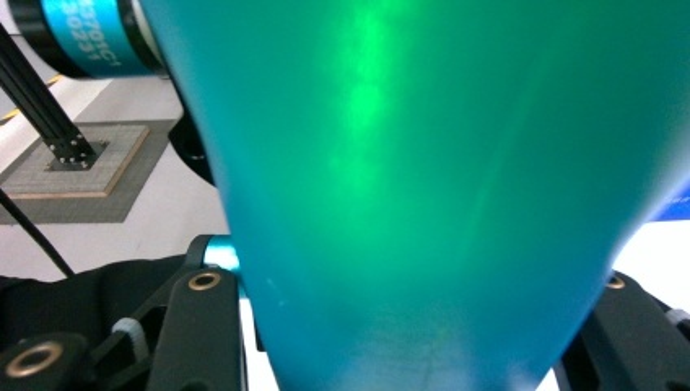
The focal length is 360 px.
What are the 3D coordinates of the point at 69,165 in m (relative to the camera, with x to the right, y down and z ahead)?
(-1.058, -0.113, 1.348)

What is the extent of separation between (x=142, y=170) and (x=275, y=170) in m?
1.540

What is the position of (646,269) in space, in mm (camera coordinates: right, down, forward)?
(219, 54, 254)

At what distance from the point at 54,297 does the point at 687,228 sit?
21.10 inches

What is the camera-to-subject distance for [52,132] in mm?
1260

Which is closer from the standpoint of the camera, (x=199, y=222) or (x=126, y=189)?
(x=199, y=222)

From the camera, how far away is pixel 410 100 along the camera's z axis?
3.5 cm

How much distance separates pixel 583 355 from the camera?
0.223 ft

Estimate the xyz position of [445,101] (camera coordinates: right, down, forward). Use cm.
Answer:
(1.0, -0.9, 3.5)

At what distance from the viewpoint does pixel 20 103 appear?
1167 mm

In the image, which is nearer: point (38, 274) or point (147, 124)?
point (38, 274)

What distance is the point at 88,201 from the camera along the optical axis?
1267 mm

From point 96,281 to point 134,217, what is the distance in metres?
1.000

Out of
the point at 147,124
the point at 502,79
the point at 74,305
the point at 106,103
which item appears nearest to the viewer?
the point at 502,79

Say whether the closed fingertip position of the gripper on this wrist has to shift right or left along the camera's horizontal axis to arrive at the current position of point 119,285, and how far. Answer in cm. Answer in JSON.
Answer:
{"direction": "left", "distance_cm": 22.0}

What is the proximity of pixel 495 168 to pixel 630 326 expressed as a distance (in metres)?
0.053

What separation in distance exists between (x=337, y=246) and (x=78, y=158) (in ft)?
5.411

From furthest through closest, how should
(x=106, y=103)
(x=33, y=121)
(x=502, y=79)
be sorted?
(x=106, y=103) → (x=33, y=121) → (x=502, y=79)

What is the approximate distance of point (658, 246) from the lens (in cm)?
26.7

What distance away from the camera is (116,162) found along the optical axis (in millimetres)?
1367

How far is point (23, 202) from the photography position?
1.279 metres

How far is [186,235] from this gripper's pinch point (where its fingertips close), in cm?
114.8

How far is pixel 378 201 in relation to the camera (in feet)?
0.139

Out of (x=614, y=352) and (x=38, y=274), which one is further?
(x=38, y=274)

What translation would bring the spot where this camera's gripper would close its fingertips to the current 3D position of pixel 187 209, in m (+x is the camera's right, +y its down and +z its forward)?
(-0.547, 0.043, 1.101)

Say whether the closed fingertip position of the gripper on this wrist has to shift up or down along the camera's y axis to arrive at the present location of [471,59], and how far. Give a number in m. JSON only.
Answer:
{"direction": "up", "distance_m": 0.019}

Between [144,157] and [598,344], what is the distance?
162.0 centimetres
